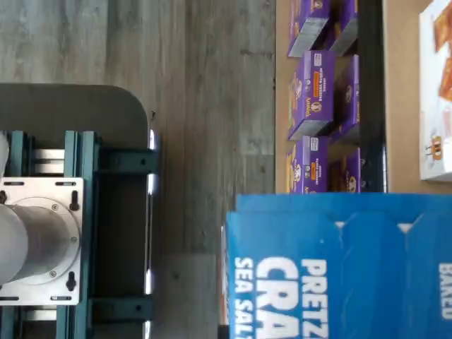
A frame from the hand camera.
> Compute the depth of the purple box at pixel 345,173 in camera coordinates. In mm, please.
866 millimetres
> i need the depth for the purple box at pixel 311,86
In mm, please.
817 millimetres
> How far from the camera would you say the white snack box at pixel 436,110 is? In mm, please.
316 millimetres
